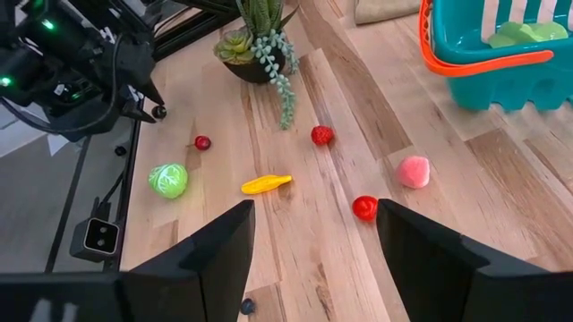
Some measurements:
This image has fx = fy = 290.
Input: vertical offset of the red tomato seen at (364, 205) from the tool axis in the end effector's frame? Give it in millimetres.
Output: down: 83 mm
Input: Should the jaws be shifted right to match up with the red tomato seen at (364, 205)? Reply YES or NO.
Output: YES
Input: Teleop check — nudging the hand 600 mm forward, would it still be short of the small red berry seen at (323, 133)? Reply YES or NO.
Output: NO
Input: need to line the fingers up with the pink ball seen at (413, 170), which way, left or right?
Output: right
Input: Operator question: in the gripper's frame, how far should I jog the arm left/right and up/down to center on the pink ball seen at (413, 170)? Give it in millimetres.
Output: right: 102 mm / down: 48 mm
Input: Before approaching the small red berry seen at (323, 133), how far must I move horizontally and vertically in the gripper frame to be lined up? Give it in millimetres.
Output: right: 26 mm / down: 35 mm
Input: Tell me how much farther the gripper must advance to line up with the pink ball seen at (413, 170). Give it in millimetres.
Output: roughly 156 mm
